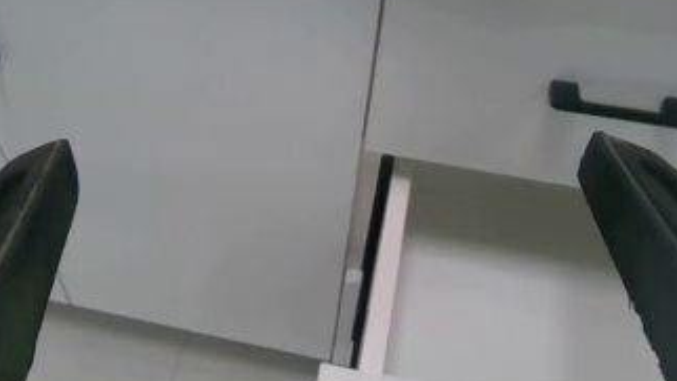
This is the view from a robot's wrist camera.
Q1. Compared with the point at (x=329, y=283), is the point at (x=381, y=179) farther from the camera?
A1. no

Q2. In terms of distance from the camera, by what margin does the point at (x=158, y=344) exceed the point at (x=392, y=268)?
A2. Just about 0.466 m.

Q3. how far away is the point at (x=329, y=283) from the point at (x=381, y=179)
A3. 0.172 m

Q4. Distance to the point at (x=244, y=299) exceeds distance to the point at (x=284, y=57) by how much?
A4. It's 0.307 m farther away.

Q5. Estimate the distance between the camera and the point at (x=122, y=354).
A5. Approximately 1.056 m.

